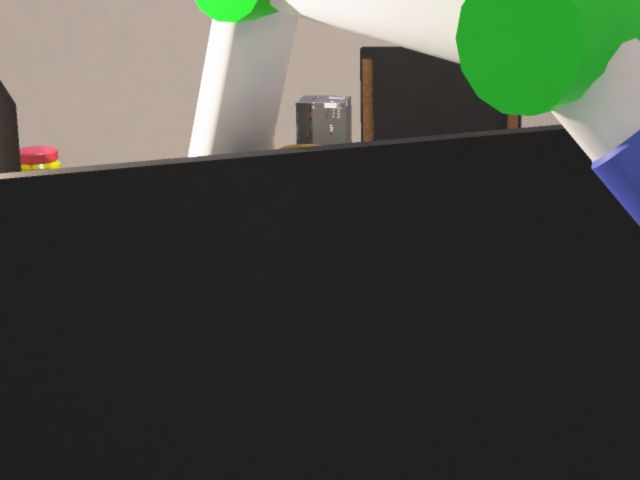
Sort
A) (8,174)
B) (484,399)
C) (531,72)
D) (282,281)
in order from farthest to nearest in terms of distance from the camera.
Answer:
1. (484,399)
2. (282,281)
3. (8,174)
4. (531,72)

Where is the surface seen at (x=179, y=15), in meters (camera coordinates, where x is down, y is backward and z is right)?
(-0.851, -4.991, -0.533)

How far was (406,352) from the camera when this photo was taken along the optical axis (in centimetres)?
107.2

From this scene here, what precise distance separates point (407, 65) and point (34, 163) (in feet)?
5.893

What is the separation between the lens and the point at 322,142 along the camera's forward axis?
1.847 meters

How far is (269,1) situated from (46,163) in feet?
2.858

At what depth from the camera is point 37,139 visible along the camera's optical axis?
525.9 centimetres

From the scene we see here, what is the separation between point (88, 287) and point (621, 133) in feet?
1.363

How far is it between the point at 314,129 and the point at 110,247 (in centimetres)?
90.7

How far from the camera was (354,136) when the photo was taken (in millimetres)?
4949

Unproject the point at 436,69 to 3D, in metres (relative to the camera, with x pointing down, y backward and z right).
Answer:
(-0.440, -3.402, 0.301)

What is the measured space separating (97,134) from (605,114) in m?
4.579

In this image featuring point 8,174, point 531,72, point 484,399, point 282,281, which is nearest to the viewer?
point 531,72

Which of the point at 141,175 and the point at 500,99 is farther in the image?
the point at 141,175

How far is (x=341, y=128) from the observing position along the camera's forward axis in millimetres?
1838

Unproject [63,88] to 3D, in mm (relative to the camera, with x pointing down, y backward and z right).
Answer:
(-596, -5178, -1009)

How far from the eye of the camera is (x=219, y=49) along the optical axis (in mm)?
1014

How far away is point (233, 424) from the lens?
1.032 meters

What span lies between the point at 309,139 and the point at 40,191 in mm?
938

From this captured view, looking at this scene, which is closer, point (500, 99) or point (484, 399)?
point (500, 99)

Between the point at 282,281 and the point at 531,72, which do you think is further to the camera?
the point at 282,281

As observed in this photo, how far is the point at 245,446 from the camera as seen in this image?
104.0 cm

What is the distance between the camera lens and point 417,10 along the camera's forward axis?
0.825m
